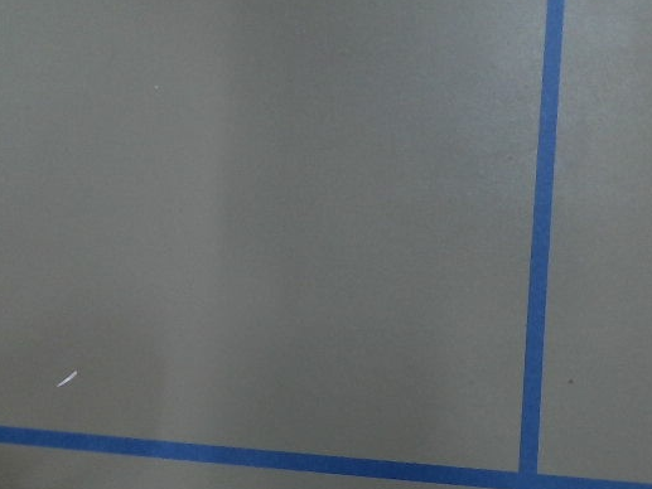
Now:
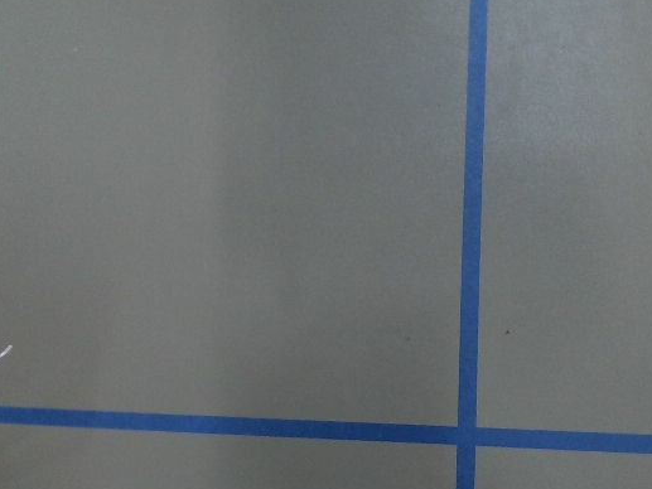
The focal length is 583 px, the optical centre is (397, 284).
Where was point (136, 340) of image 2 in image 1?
[202, 372]
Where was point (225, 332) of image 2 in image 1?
[291, 367]
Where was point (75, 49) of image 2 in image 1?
[155, 84]
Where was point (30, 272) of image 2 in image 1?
[99, 299]
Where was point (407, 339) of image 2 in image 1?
[471, 384]
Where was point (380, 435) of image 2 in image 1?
[440, 477]
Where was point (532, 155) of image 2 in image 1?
[600, 211]
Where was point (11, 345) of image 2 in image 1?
[76, 372]
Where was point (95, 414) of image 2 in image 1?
[156, 443]
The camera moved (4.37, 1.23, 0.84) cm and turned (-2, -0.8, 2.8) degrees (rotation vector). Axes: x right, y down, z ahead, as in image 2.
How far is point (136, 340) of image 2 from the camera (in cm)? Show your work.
Match in image 1: (202, 372)
Lens distortion: small
Without the rotation = (202, 372) rotated by (2, 0.8, -2.8) degrees = (216, 360)
Shift in x = 216 − 136 = 80 px
Pixels from centre = 216 − 397 = -181 px
Depth = (focal length × move right − pixels from centre × move ahead) ÷ shift = (583 × 4.37 − (-181) × 0.84) ÷ 80 = (2547.71 − (-152.04)) ÷ 80 = 2699.75 ÷ 80 = 33.7 cm
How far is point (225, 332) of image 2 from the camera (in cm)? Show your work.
Match in image 1: (291, 367)
Lens distortion: small
Without the rotation = (291, 367) rotated by (2, 0.8, -2.8) degrees = (303, 351)
Shift in x = 303 − 225 = 78 px
Pixels from centre = 303 − 397 = -94 px
Depth = (focal length × move right − pixels from centre × move ahead) ÷ shift = (583 × 4.37 − (-94) × 0.84) ÷ 78 = (2547.71 − (-78.96)) ÷ 78 = 2626.67 ÷ 78 = 33.7 cm
